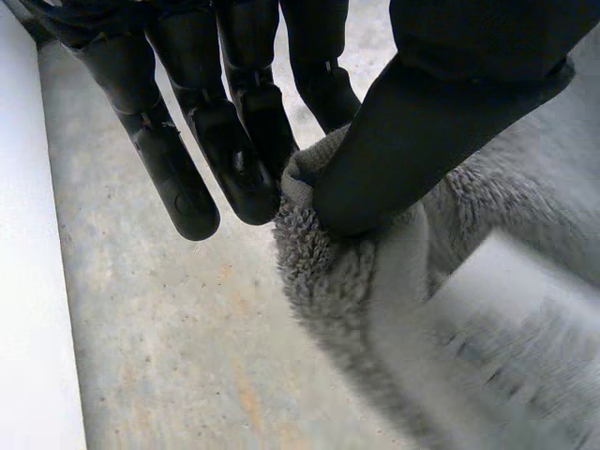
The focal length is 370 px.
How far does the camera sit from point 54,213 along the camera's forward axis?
0.72m

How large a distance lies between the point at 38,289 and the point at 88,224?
6.42 inches

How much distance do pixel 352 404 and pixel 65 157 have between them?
0.78 metres

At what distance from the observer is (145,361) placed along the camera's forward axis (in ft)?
1.78

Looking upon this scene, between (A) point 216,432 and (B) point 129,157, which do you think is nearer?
(A) point 216,432

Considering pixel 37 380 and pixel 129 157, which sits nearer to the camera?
pixel 37 380

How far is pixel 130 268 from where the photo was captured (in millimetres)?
633

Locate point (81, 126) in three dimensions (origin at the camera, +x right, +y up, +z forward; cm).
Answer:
(-51.7, 24.0, 85.9)

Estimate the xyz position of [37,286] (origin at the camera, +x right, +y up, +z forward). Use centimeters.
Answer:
(-41.5, -9.2, 57.5)

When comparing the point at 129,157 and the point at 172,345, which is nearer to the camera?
the point at 172,345

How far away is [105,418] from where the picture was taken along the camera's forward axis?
19.94 inches

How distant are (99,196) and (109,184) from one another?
3.2 cm

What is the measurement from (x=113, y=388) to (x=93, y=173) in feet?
1.50

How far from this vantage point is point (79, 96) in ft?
3.03

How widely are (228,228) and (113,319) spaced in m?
0.23

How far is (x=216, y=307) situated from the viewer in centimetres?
56.9

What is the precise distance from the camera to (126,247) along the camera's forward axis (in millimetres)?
659

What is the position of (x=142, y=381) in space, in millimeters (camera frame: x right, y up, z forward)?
(-228, -221, 526)

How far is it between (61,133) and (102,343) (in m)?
0.55

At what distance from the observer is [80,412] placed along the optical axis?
1.672 feet

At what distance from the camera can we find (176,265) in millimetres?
621
